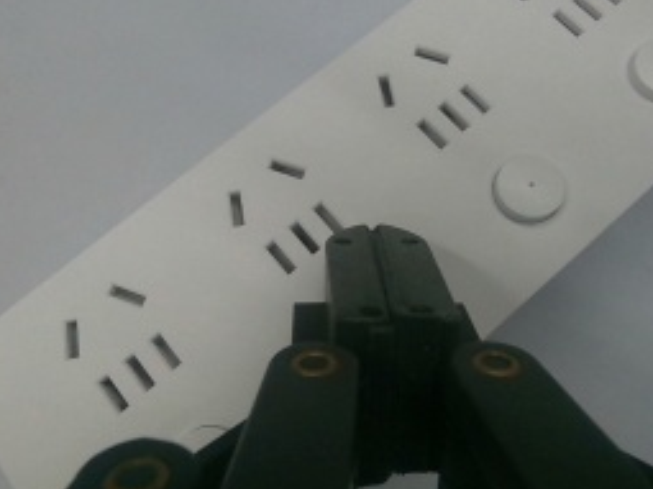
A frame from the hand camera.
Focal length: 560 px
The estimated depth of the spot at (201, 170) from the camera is 119 millimetres.
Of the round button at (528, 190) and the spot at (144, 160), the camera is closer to the round button at (528, 190).
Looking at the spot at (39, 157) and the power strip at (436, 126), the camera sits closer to the power strip at (436, 126).
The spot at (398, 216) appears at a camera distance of 115 millimetres.
